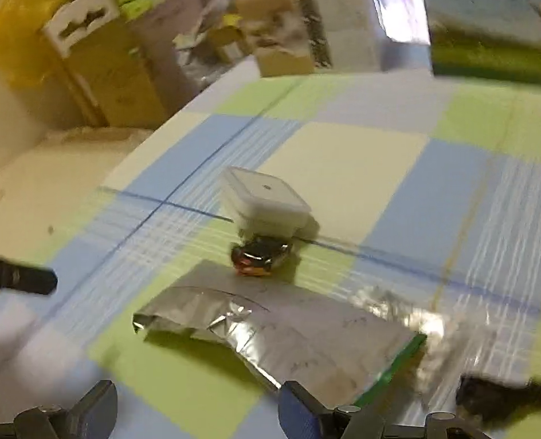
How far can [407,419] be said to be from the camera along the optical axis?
0.212 meters

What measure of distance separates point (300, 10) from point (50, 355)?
1.630ft

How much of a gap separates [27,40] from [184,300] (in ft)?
4.721

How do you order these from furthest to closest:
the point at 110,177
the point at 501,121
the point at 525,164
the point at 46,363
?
1. the point at 110,177
2. the point at 501,121
3. the point at 525,164
4. the point at 46,363

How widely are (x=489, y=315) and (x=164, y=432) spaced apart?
0.221m

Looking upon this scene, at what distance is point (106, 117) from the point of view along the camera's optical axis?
1331mm

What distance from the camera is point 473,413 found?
0.640ft

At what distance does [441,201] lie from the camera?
0.339 m

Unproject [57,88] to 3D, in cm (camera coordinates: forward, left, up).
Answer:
(142.6, 77.3, 52.4)

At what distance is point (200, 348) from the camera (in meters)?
0.282

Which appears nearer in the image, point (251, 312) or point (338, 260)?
point (251, 312)

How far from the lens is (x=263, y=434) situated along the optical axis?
0.224m

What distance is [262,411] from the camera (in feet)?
0.776

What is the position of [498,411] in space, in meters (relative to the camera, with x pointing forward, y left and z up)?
(0.189, -0.126, -0.094)

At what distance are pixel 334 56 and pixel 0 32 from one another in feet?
4.310

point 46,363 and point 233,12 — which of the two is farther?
point 233,12

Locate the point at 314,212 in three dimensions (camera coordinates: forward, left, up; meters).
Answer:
(0.367, -0.037, 0.007)

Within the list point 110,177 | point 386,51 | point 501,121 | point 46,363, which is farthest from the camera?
point 386,51

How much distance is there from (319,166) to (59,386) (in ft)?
0.996

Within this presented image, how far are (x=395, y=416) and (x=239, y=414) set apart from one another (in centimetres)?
9.3

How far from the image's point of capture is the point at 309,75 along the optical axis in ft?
1.921

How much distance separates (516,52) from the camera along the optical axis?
0.426 meters

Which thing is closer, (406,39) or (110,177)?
(110,177)
